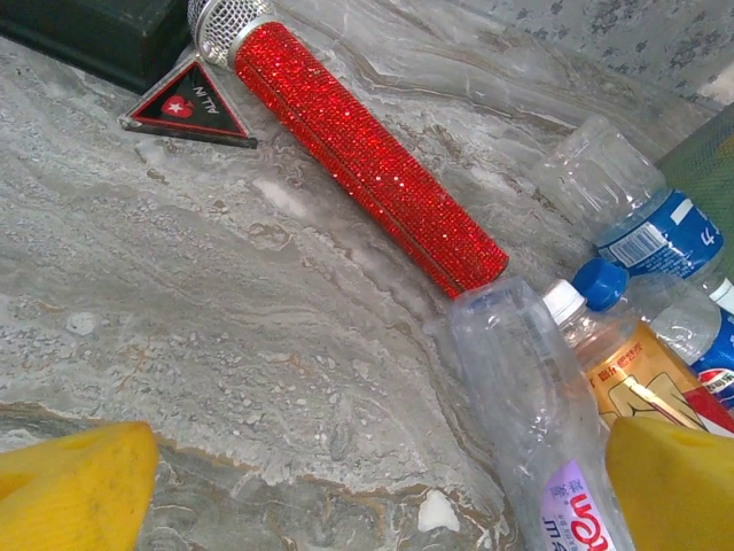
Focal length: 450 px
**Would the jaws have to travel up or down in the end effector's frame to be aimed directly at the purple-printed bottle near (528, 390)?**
down

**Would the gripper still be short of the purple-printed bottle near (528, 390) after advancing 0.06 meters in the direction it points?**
yes

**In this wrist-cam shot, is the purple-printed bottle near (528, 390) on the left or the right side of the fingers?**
right

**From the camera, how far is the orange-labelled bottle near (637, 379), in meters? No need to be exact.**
~0.22 meters

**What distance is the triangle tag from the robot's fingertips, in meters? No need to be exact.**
~0.22 meters

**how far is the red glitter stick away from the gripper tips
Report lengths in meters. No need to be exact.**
~0.18 meters

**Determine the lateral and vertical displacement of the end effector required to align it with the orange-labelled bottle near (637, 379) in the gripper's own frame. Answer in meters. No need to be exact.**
right by 0.13 meters, then down by 0.07 meters

